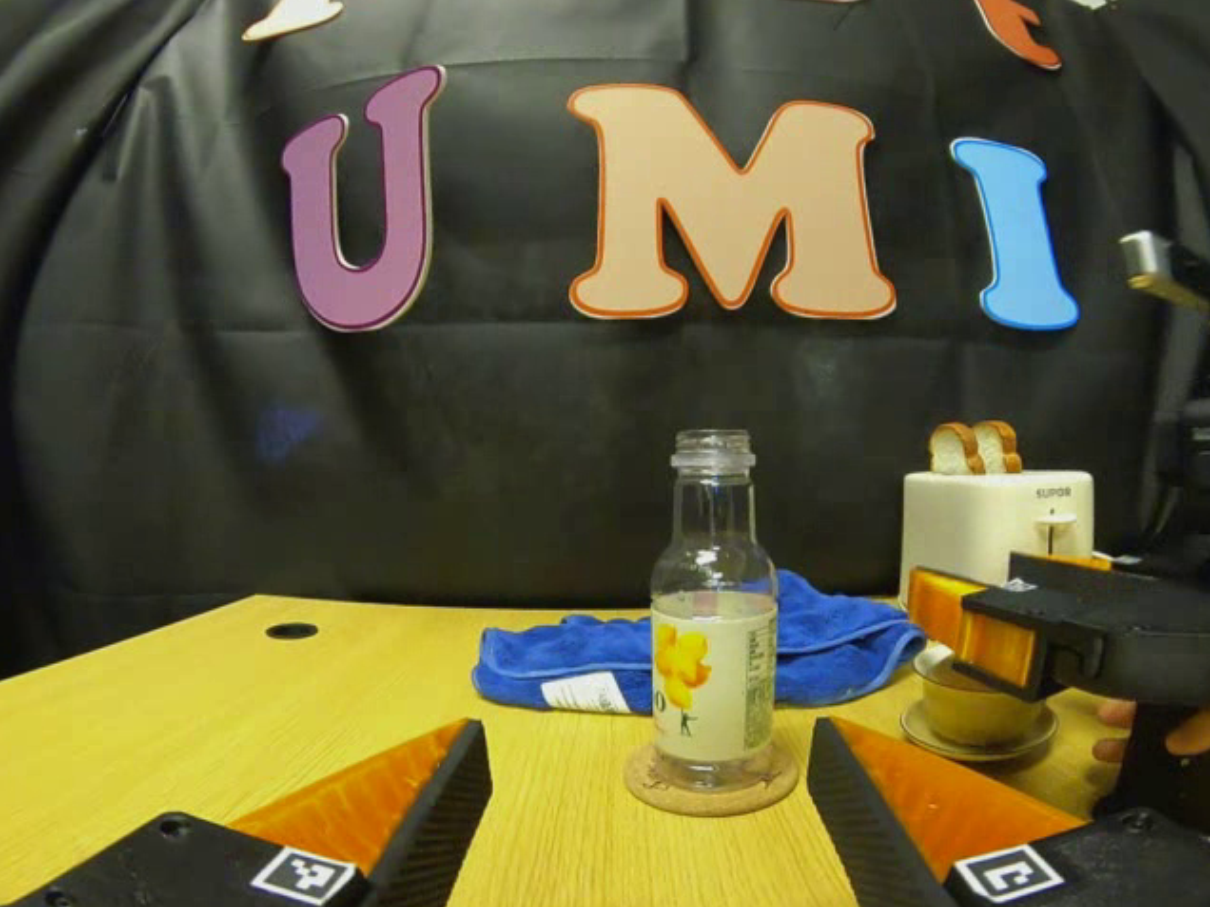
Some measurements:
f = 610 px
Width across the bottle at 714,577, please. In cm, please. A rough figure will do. 5cm
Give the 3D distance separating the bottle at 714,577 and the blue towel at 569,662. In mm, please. 215mm
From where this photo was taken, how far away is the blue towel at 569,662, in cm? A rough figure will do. 42cm
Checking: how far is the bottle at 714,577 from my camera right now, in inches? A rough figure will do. 10in
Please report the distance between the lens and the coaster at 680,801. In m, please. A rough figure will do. 0.26m
